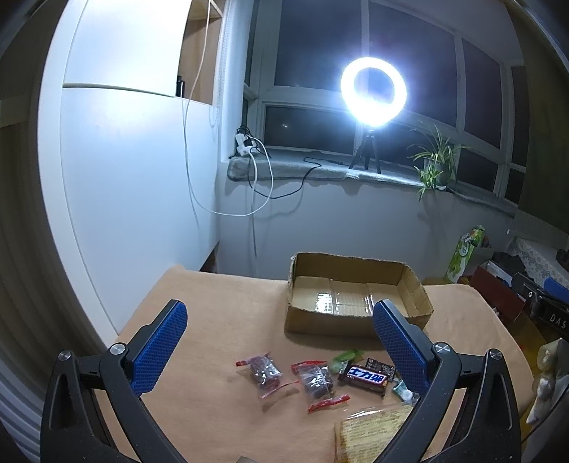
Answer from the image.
I need the actual distance from the point at x=315, y=61 to the point at x=433, y=84, not the on-screen one. Round it. Write numbers in words.

Ninety-five centimetres.

Is the point at x=315, y=61 or is the point at x=219, y=143 the farther one from the camera?

The point at x=315, y=61.

Could you estimate how far the point at x=351, y=169 is from the camera? Round it. Write numbers in words.

Eighty-two centimetres.

Now find how far the point at x=219, y=143 is from the point at x=351, y=169. Round it. Write numbers in words.

Fifty-one centimetres.

